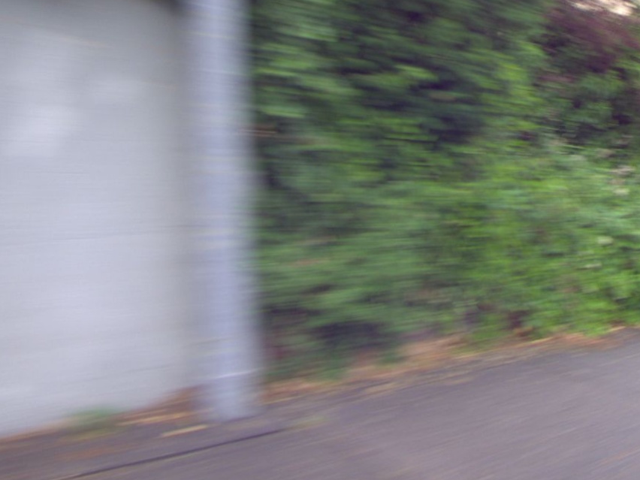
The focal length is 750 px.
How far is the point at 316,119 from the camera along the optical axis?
179 inches

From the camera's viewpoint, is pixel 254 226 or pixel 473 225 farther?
pixel 473 225

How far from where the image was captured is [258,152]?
434cm

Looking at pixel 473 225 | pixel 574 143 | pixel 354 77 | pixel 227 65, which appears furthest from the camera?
pixel 574 143

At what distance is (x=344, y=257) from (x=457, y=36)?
1.66 metres

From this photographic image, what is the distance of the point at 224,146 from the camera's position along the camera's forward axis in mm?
3739

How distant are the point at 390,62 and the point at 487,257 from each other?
1562 mm

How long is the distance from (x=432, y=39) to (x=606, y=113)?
425 cm

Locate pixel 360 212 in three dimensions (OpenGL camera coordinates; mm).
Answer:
(274, 183, -5025)

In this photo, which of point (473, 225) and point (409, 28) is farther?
point (473, 225)

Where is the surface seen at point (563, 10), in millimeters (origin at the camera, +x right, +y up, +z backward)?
(2595, 2343, -7571)

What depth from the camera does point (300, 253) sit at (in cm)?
433

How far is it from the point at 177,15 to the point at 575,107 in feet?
16.6

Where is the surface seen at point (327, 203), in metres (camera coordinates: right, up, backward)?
(0.05, 0.21, -4.39)

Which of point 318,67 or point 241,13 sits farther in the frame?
point 318,67

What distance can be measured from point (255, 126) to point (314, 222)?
0.66 meters

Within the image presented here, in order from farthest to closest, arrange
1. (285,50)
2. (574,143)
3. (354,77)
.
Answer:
(574,143), (354,77), (285,50)

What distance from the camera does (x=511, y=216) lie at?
5.65m

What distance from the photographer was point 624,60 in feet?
24.8

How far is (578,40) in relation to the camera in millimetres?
7406

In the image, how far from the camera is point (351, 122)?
4.62 m

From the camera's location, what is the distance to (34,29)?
11.9 ft

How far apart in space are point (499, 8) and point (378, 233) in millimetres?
1795
